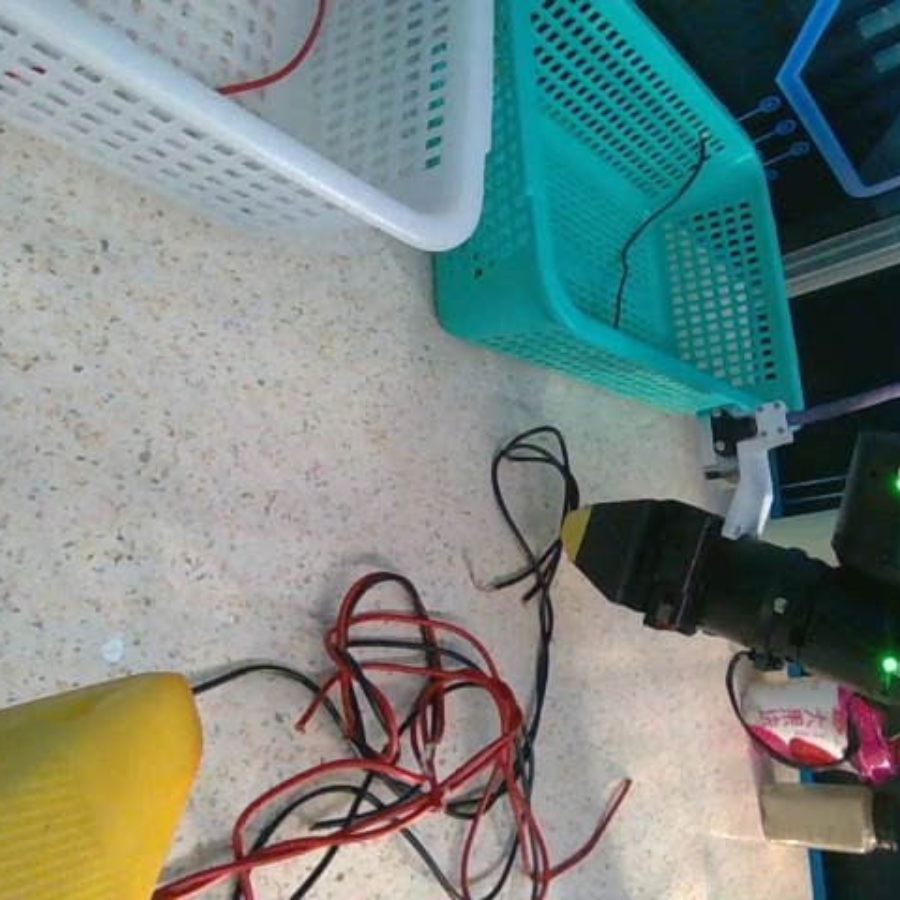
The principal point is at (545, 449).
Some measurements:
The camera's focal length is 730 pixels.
<question>in camera coordinates (x right, y down, z forward), what is the position of the small bottle? use mm.</question>
<answer>(229, 304, 598)</answer>
